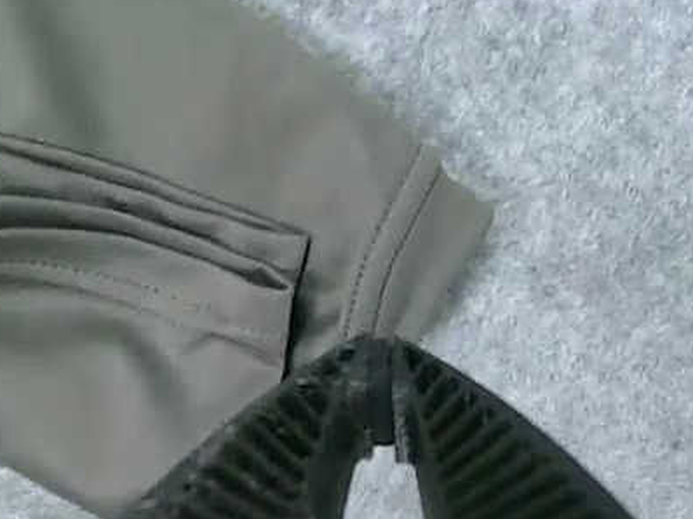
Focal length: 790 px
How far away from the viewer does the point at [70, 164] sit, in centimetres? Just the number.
21.2
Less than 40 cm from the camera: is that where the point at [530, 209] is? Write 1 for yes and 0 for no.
1
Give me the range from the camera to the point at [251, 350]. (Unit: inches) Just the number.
8.9
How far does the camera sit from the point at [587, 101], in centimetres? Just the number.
22.0
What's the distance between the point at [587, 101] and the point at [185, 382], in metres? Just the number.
0.138
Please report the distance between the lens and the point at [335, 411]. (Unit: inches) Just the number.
4.4
